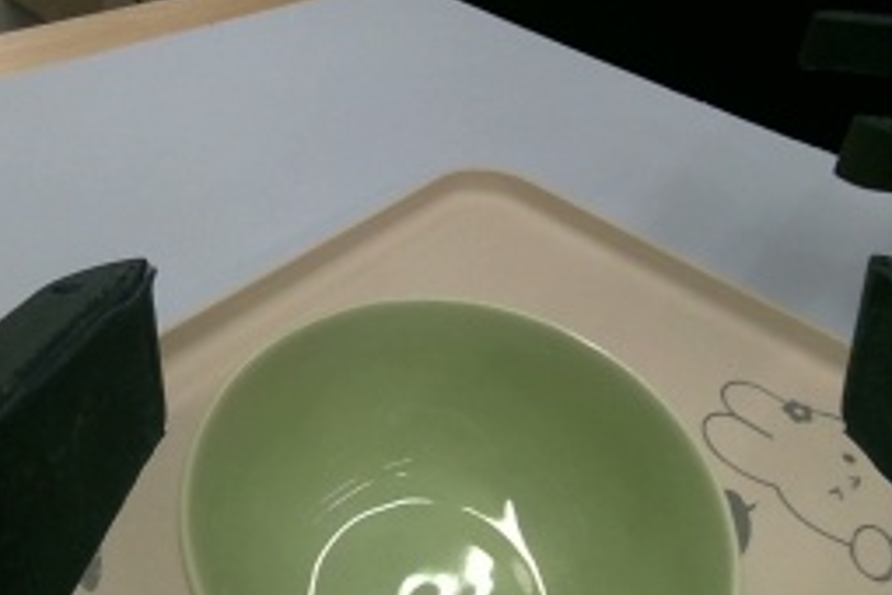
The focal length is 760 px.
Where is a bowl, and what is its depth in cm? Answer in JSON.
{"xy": [452, 498], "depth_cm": 22.8}
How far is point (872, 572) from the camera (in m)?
0.233
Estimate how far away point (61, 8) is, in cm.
168.1
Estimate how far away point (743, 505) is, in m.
0.248
